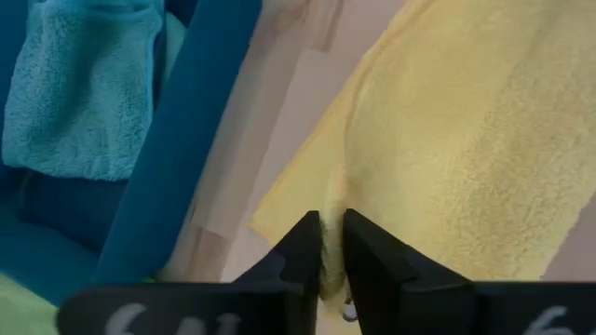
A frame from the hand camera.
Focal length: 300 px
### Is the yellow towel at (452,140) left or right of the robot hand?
Going by the photo, right.

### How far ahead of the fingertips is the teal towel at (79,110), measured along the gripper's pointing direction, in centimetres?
I'd say 14.3 centimetres.

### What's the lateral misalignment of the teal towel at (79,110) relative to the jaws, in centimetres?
About 18.7 centimetres to the left, I think.

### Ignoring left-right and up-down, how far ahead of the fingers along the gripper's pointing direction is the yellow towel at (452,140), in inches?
Close to 2.7 inches.

